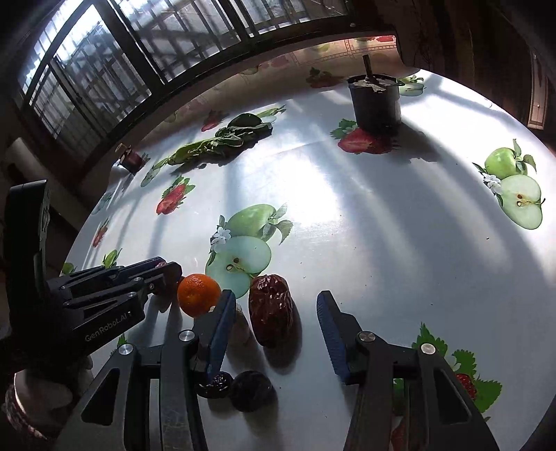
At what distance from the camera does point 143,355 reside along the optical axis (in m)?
0.061

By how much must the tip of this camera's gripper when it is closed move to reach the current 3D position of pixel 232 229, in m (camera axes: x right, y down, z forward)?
(-0.039, -0.046, 0.061)

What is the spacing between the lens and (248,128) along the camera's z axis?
0.274 meters

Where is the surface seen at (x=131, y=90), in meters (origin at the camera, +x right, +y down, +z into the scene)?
(-0.931, -0.973, 0.896)

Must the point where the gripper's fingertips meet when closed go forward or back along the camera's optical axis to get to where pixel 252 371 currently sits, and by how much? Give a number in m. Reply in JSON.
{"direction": "back", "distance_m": 0.026}

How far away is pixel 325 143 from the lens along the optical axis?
21.5 cm

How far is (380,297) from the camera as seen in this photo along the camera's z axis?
0.111 metres

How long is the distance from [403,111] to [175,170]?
1.225 ft

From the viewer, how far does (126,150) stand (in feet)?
1.541

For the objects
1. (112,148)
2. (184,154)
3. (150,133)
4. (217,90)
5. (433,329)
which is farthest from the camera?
(112,148)

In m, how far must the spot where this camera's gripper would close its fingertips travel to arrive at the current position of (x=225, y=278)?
0.052

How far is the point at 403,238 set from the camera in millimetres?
124

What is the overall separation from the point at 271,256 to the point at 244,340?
0.065 m

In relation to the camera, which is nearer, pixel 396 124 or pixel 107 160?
pixel 396 124

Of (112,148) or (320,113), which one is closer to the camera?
(320,113)

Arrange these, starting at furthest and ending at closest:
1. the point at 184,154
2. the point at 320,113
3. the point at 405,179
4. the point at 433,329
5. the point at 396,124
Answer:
the point at 184,154
the point at 320,113
the point at 396,124
the point at 405,179
the point at 433,329

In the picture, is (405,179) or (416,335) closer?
(416,335)

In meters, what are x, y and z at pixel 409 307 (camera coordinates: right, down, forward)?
(0.077, 0.039, 0.100)

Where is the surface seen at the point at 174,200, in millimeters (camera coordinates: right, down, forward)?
(-140, -55, 271)

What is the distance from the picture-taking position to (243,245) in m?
0.174

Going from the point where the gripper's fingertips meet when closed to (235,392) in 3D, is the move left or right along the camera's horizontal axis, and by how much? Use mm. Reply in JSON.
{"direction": "left", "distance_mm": 22}

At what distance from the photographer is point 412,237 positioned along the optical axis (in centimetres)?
12.2

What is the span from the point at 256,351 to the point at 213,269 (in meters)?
0.079

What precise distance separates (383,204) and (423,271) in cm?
6.1

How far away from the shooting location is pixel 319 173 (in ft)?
0.623

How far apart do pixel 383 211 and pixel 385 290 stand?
2.40 inches

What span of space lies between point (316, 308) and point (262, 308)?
0.111 ft
